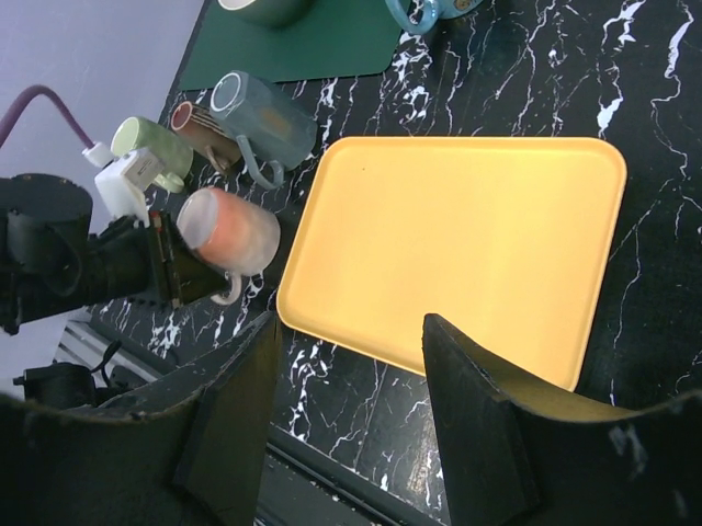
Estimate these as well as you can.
How far away does the spot at (660, 32) sit from the point where this was shot, in cm? approximately 34.2 cm
How far away does the spot at (661, 134) sit from the point where this was shot, in cm? approximately 32.3 cm
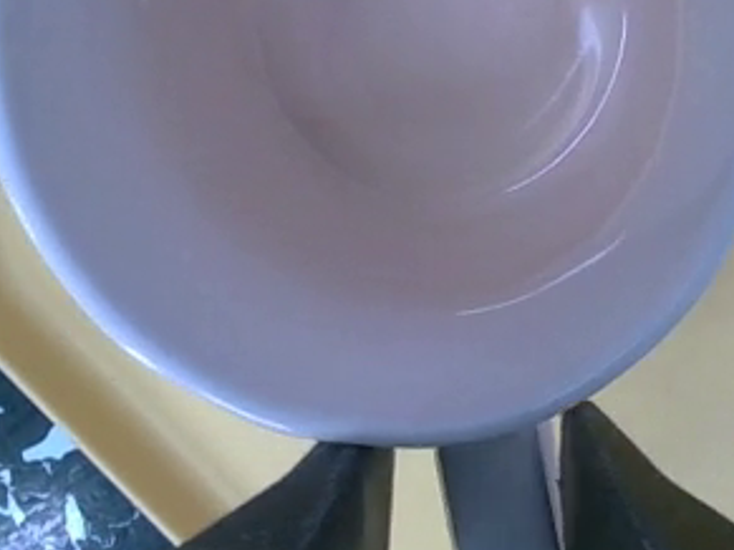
How far away does the spot at (669, 205) sit from the point where this was shot, in cm? approximately 11.5 cm
How far away does the spot at (210, 475) sit from the point where this was shot, in cm? approximately 22.8 cm
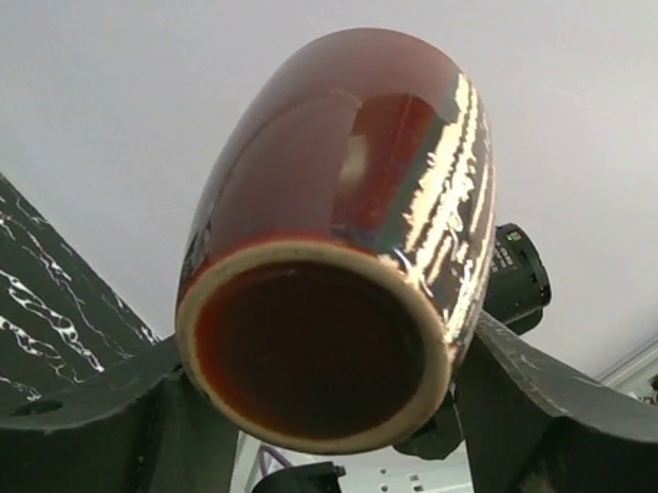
How far away does the spot at (226, 199) sit from the point where this was shot, in cm? approximately 9.6 cm
How far away does the spot at (118, 462) sit from the point where this was shot, in cm? approximately 6.6 cm
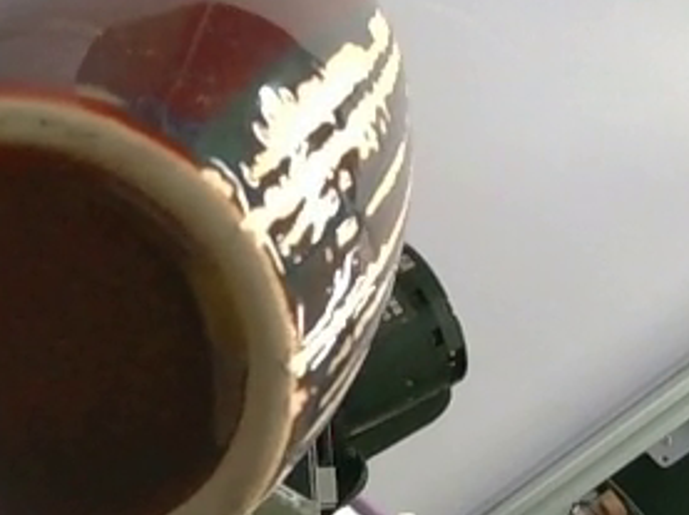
How far away does the spot at (332, 255) sit from the point where this was shot, in cm? approximately 7.6 cm
How far away does the spot at (448, 361) sit from the point where this was shot, in cm? approximately 33.0 cm
